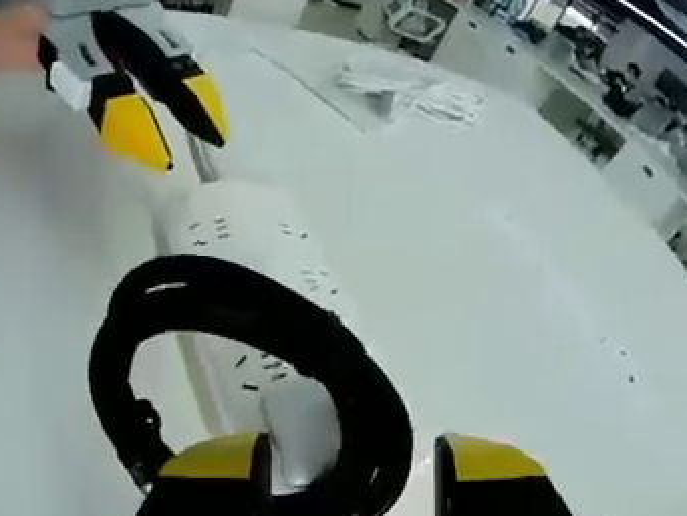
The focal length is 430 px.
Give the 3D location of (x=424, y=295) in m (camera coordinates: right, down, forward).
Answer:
(0.061, 0.029, 0.320)

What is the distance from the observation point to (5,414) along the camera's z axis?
0.140m

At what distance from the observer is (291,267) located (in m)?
0.250

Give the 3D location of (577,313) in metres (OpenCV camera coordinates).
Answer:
(0.248, 0.060, 0.403)

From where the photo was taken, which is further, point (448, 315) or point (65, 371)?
point (448, 315)

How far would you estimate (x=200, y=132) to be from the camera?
0.238 meters

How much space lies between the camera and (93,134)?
293mm

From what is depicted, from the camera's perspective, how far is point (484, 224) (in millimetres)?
440

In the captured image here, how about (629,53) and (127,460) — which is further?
(629,53)

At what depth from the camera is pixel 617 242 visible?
61.9 cm

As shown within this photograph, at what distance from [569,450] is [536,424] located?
37 millimetres

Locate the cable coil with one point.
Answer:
(238, 281)

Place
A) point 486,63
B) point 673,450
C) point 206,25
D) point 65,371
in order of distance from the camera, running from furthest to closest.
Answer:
1. point 486,63
2. point 206,25
3. point 673,450
4. point 65,371

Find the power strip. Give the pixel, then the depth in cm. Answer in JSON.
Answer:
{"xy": [228, 226], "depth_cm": 24.7}

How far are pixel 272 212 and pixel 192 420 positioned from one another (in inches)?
5.62

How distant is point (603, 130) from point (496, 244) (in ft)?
10.119

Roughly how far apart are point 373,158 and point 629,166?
2.081 m

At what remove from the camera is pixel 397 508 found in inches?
7.59

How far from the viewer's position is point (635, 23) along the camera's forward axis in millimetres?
3566
